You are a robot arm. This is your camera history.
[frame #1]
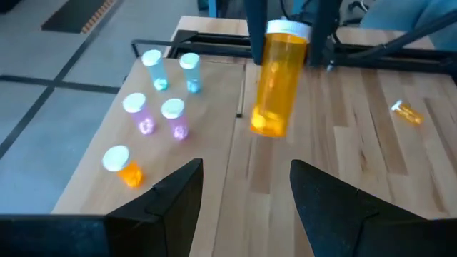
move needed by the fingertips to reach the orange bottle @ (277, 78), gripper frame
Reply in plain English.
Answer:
For the tool tip to get to the orange bottle @ (277, 78), move it 1.6 cm to the right, 3.8 cm up and 3.5 cm forward.
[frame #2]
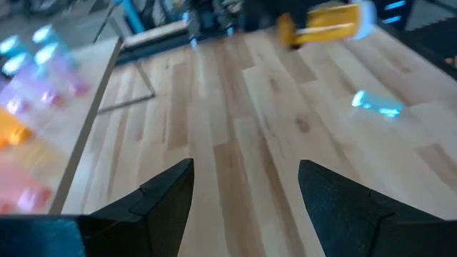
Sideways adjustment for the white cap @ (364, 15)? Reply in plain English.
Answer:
I need to move sideways to line up with the white cap @ (364, 15), and the move is 9.4 cm to the right.
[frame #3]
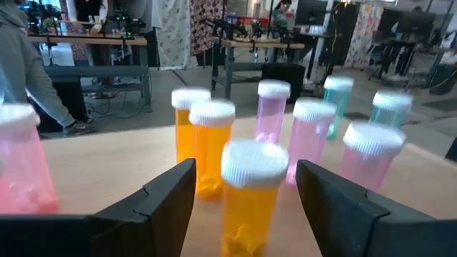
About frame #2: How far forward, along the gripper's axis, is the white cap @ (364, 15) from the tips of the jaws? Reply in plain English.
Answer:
The remaining forward travel before the fingers are even with the white cap @ (364, 15) is 10.1 cm.
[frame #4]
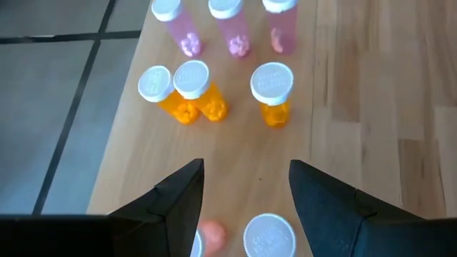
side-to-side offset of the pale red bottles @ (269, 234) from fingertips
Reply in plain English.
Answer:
Measured left/right from the fingertips, the pale red bottles @ (269, 234) sits 1.0 cm to the right.
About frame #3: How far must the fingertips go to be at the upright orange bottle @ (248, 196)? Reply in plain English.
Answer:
Straight-line range from the fingertips to the upright orange bottle @ (248, 196): 2.5 cm.
